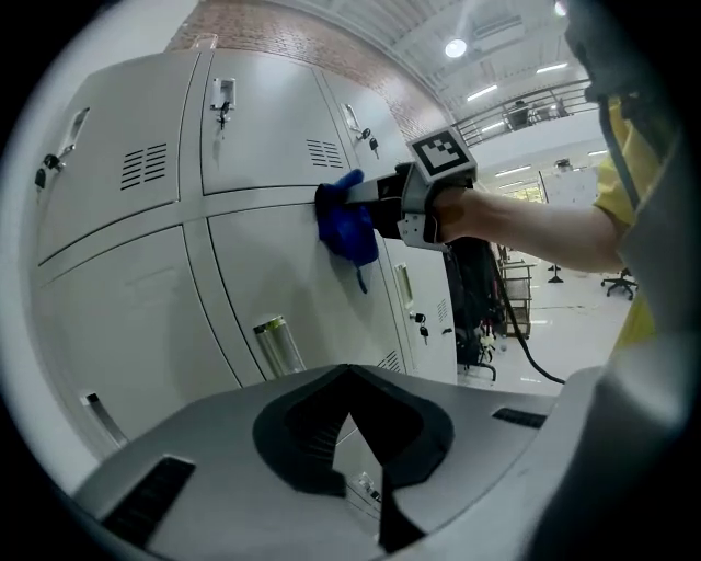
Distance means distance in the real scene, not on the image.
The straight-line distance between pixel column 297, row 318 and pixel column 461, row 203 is 26 centimetres.
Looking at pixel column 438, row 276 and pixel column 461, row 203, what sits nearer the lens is pixel column 461, row 203.
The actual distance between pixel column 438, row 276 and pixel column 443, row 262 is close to 7 centimetres.
